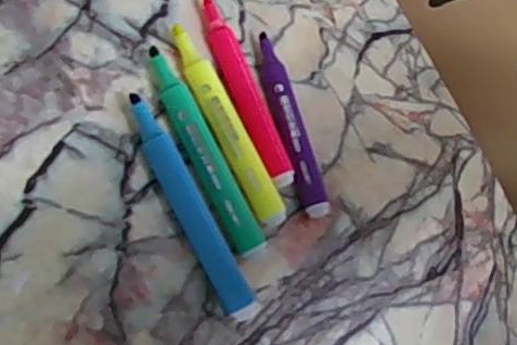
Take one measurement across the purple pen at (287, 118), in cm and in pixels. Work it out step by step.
Actual size: about 12.2 cm
Opposite edges: (260, 35), (321, 219)
Size in the image = sqrt((321 - 260)^2 + (219 - 35)^2) = 194 px
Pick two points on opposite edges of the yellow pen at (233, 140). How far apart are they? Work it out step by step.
Actual size: about 12.4 cm
Opposite edges: (174, 25), (277, 225)
Size in the image = sqrt((277 - 174)^2 + (225 - 25)^2) = 225 px
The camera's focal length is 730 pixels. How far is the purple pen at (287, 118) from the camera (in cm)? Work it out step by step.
Depth = focal length * actual size / size in the image = 730 * 12.2 / 194 = 45.9 cm
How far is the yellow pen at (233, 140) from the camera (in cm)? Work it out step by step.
Depth = focal length * actual size / size in the image = 730 * 12.4 / 225 = 40.2 cm
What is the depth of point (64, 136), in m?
0.309
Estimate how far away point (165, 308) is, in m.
0.324
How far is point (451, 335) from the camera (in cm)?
51.9
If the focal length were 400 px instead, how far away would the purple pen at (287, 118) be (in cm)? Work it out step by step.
Depth = focal length * actual size / size in the image = 400 * 12.2 / 194 = 25.2 cm
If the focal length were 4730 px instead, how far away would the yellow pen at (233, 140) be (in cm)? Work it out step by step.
Depth = focal length * actual size / size in the image = 4730 * 12.4 / 225 = 260.7 cm
